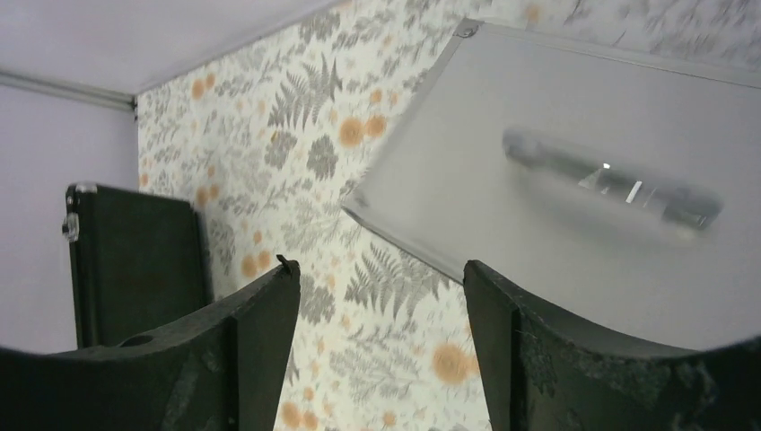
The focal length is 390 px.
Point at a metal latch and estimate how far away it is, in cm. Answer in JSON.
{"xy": [70, 228], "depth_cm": 46.6}
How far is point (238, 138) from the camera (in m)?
0.65
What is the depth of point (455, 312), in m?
0.44
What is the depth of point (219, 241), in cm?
68.3
